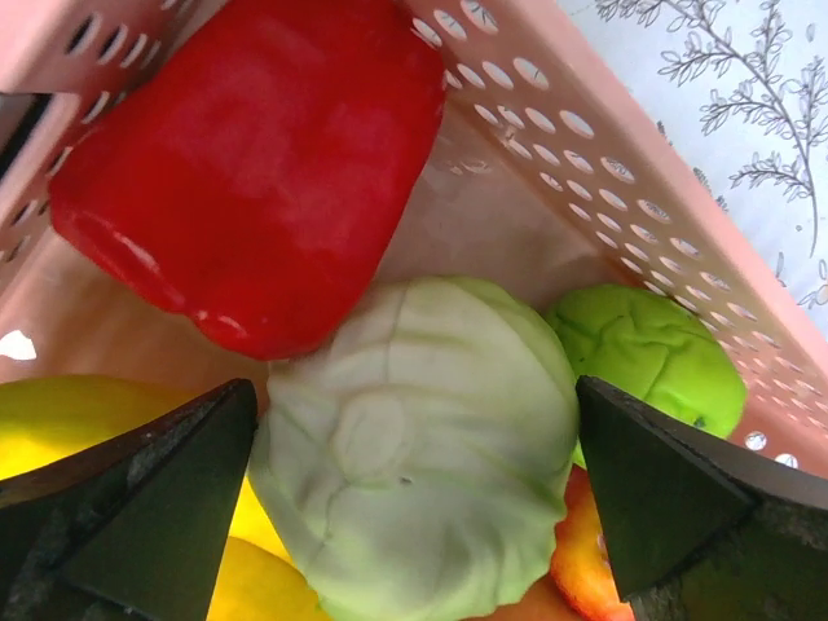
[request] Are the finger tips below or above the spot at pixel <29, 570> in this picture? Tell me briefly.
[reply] In the picture, the finger tips are above the spot at pixel <29, 570>.
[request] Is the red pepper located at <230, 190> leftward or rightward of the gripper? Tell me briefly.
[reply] To grasp the red pepper located at <230, 190>, the jaws have to slide left.
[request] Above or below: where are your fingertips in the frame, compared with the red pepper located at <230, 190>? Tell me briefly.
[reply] In the frame, the fingertips are below the red pepper located at <230, 190>.
